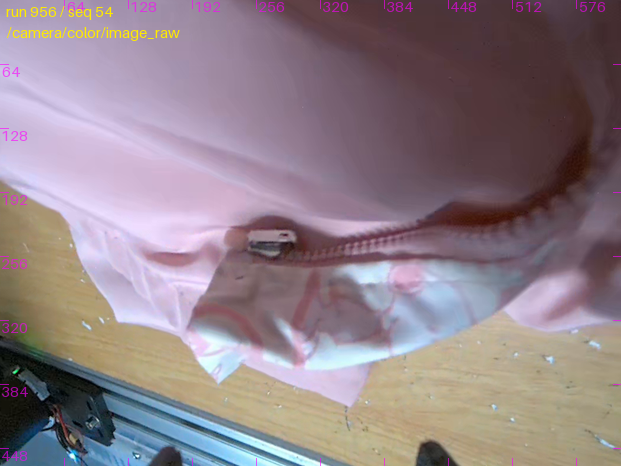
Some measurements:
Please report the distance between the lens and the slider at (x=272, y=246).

Maybe 13.2 centimetres.

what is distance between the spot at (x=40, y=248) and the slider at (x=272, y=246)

Straight line: 27.2 centimetres.

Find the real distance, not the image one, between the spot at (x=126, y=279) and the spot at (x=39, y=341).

Looks like 25.3 centimetres.

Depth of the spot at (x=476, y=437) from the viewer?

It's roughly 20.8 centimetres from the lens.

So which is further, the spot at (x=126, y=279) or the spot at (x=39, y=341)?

It would be the spot at (x=39, y=341).

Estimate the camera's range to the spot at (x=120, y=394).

Somewhere near 34.8 centimetres.

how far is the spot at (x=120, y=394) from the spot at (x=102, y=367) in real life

2.8 centimetres or so.

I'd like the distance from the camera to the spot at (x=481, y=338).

Estimated at 18.5 centimetres.

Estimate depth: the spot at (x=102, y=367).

Looks like 34.7 centimetres.

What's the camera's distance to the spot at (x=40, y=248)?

About 31.0 centimetres from the camera.

